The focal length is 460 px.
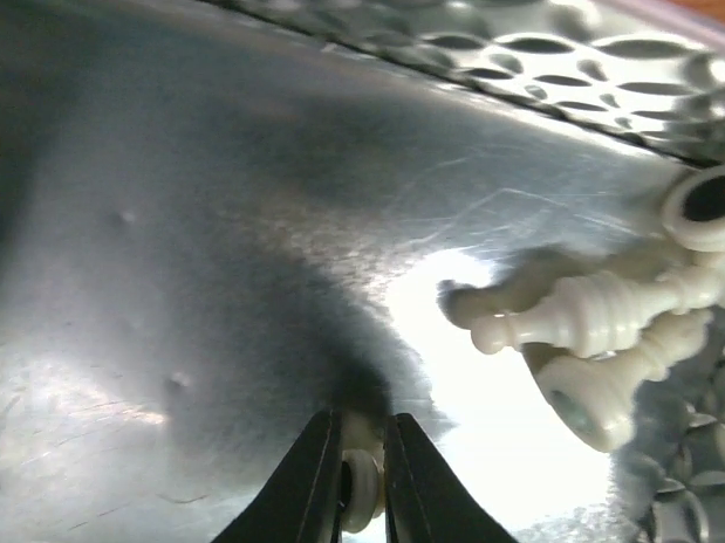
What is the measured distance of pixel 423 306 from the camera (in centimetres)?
9.6

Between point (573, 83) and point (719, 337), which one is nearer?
point (573, 83)

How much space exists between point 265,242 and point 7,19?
0.190 feet

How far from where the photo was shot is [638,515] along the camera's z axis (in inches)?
4.40

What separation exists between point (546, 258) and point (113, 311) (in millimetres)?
89

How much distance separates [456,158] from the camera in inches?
3.55

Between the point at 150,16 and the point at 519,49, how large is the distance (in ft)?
0.208

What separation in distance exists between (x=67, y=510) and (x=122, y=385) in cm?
3.3

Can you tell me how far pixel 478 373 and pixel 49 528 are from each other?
0.100 metres

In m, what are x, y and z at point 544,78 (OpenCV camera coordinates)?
(0.029, -0.030, 0.072)

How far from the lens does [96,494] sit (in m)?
0.098

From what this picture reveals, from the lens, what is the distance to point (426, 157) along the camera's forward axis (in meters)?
0.090

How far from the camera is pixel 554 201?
9.4 cm

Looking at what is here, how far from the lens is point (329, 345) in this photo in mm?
96

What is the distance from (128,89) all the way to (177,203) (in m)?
0.022

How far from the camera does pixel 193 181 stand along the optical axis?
0.087 m

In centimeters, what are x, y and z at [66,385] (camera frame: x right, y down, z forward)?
(-6.1, 2.3, 9.2)

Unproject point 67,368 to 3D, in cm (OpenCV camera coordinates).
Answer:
(-6.0, 2.0, 9.2)

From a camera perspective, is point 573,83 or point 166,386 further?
point 166,386

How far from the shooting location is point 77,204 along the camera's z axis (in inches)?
3.37

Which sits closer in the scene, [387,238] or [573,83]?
[573,83]
